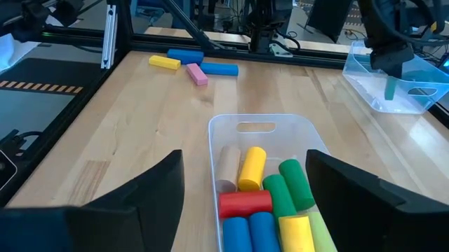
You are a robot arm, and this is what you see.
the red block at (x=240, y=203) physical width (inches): 1.1
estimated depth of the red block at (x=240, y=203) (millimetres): 261
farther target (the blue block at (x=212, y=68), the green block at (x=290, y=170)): blue block
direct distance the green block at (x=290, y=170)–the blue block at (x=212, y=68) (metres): 0.325
